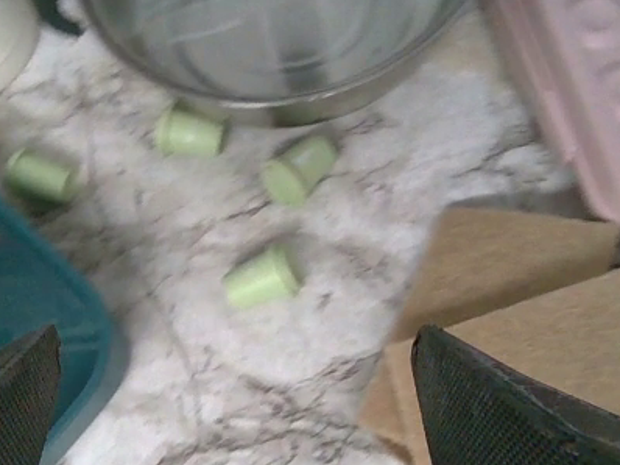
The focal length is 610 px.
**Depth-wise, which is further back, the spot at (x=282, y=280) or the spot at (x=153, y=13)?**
The spot at (x=153, y=13).

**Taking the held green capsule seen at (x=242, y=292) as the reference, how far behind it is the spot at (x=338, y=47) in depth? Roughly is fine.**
No held green capsule in view.

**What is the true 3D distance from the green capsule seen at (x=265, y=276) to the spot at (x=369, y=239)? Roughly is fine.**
8 cm.

